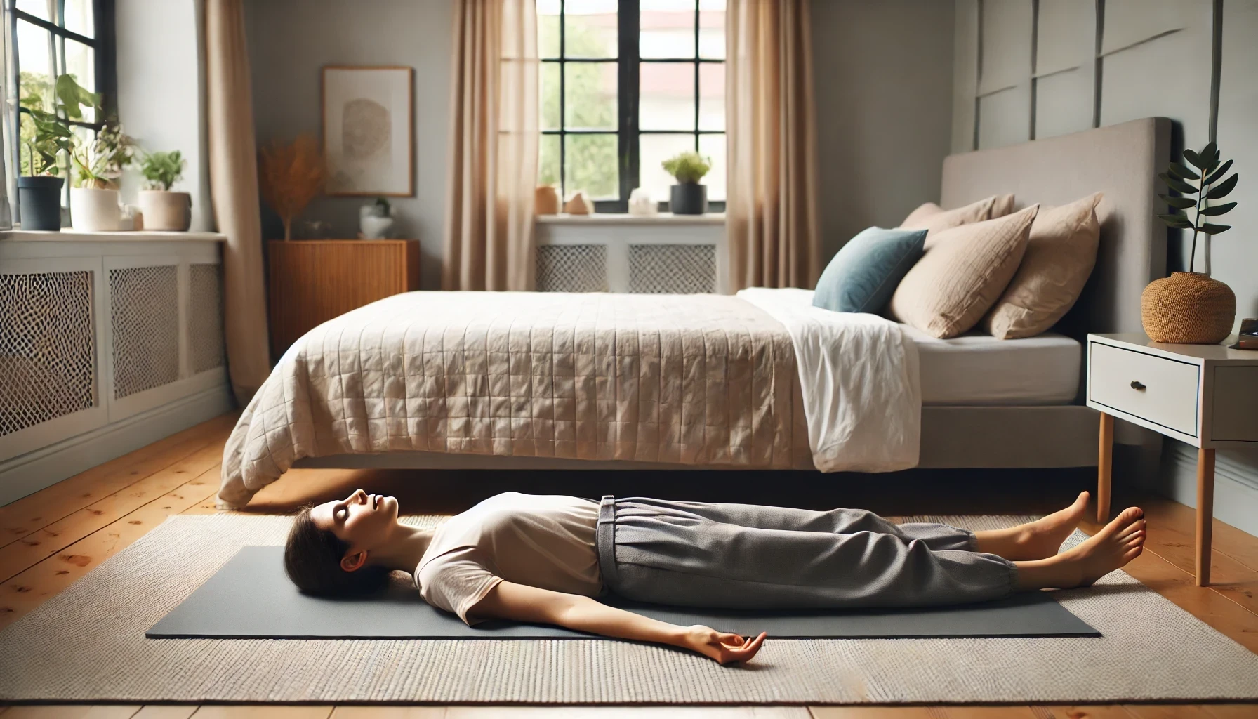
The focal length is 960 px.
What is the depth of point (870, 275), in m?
3.213
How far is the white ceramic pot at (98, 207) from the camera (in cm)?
370.3
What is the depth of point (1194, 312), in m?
2.418
